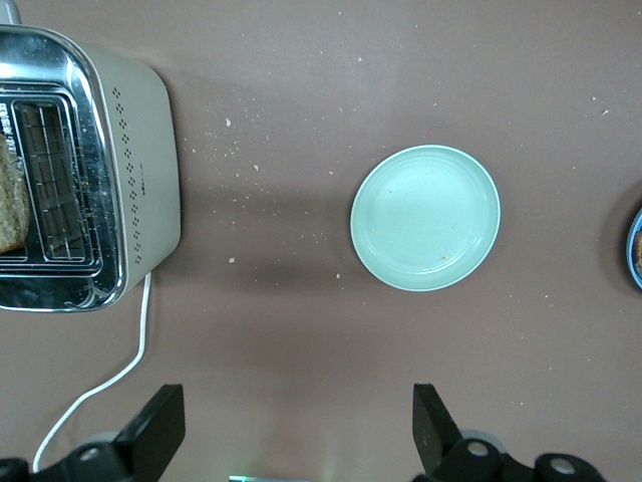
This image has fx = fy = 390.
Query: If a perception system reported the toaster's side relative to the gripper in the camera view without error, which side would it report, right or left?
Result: left
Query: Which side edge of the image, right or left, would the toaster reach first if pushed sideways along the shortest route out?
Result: left
